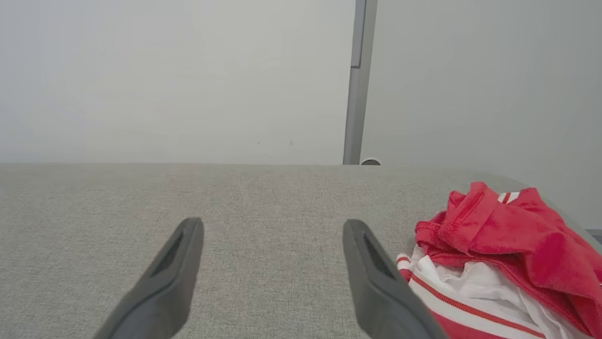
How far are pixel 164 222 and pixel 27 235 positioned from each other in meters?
0.126

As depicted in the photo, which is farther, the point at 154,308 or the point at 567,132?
the point at 567,132

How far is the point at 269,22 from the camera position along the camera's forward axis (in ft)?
1.841

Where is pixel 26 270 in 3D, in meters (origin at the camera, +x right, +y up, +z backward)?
(-0.221, -0.082, -0.264)

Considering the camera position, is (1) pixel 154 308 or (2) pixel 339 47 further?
(2) pixel 339 47

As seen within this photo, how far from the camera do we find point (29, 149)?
2.061 feet

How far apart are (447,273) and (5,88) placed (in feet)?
2.420

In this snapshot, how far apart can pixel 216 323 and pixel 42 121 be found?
1.944 feet

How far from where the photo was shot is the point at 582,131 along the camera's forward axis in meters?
0.676

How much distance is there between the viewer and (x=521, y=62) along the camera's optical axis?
2.044ft

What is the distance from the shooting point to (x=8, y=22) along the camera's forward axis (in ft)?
1.757

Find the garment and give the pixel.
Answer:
(536, 298)

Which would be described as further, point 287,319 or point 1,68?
point 1,68

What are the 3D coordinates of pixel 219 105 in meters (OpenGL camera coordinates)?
(-0.146, 0.114, -0.620)

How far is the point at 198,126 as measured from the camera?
0.633m

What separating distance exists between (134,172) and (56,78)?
0.321 m

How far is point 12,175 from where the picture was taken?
0.408 metres

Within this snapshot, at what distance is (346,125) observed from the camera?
2.149 feet
